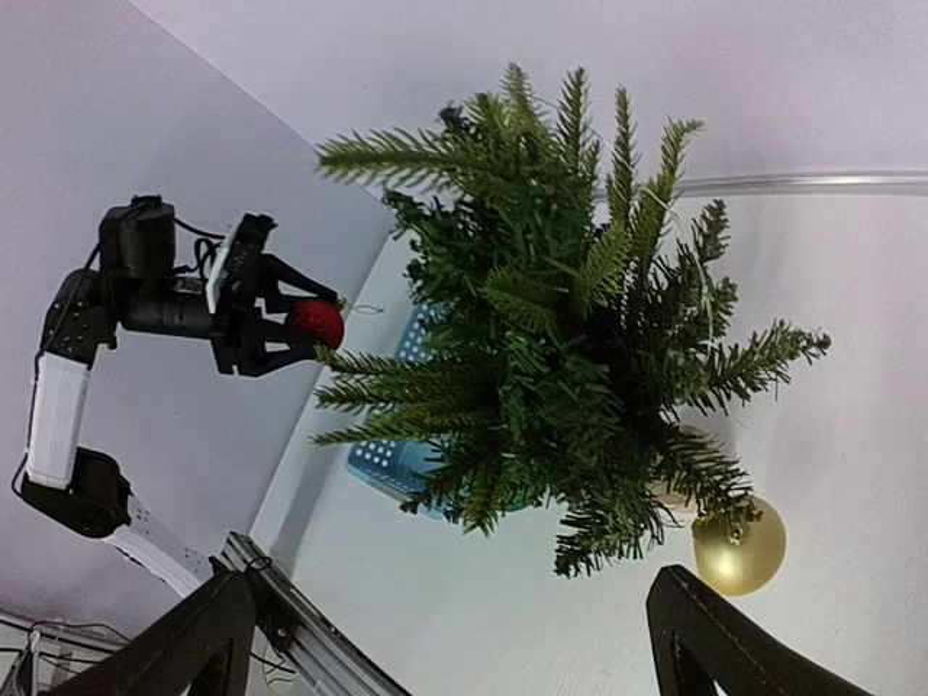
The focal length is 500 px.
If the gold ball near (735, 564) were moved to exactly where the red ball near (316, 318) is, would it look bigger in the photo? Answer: no
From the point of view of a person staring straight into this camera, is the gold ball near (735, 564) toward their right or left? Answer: left
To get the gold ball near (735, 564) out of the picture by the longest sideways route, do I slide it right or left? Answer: left
